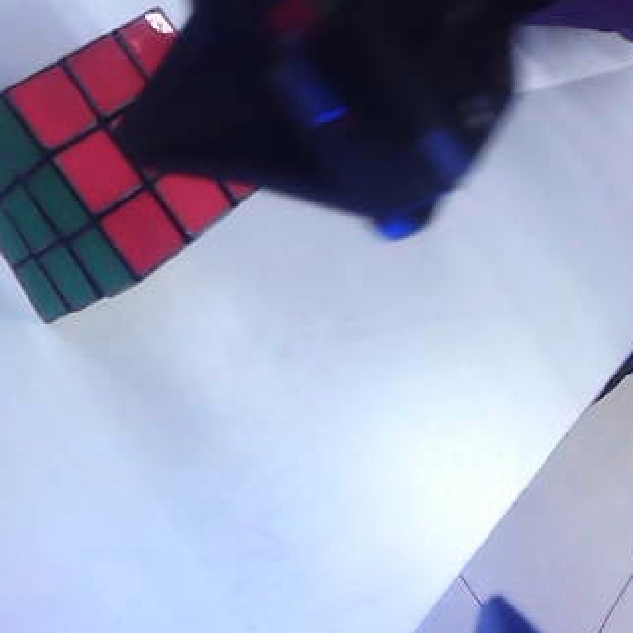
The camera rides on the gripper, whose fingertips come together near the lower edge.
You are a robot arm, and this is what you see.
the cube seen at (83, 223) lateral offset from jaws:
1.0 inches to the left.
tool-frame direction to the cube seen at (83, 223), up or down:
Down.
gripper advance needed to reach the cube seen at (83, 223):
5.2 inches.
